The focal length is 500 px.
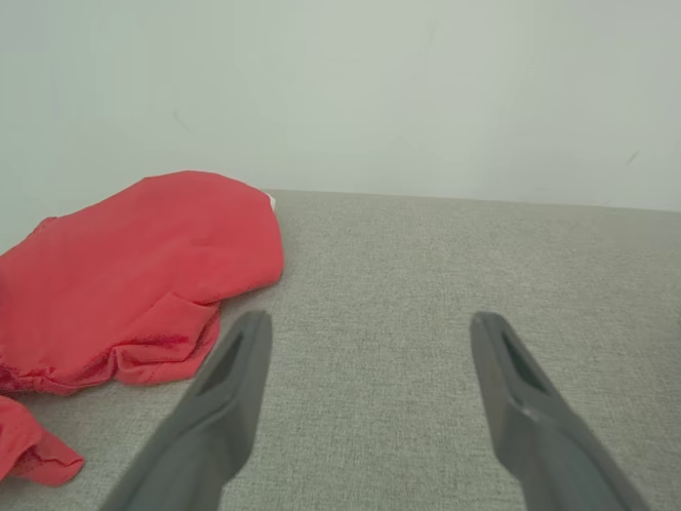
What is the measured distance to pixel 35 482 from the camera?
8.40 inches

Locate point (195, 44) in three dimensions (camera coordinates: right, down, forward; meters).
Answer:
(-0.178, -0.258, 0.639)

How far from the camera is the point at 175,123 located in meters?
0.686

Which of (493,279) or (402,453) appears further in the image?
(493,279)

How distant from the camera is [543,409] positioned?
76 millimetres

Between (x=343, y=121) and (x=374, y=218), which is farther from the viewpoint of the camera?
(x=343, y=121)

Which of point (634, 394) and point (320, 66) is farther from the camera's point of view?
point (320, 66)

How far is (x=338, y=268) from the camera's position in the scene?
0.351 metres

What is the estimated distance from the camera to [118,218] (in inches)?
15.34

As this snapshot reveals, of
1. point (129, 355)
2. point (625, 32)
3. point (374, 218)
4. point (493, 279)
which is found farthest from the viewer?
point (625, 32)

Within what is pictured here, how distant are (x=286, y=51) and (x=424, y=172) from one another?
0.743ft

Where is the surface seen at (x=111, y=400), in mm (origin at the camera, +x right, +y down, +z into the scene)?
(-119, 75, 252)

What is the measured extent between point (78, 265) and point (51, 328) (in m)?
0.073

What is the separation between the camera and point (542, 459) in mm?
72

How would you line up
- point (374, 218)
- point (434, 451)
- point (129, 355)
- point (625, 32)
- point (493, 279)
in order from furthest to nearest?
point (625, 32), point (374, 218), point (493, 279), point (129, 355), point (434, 451)

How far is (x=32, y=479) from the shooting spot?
8.21 inches

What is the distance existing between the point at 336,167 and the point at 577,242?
1.214 feet

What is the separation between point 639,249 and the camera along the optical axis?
371 mm

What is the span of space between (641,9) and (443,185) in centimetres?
28.8

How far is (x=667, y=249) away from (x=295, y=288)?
11.18 inches

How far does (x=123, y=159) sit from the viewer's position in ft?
2.358

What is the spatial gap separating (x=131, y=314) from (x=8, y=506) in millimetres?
112

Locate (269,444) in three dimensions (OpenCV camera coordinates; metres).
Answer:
(-0.033, 0.089, 0.225)
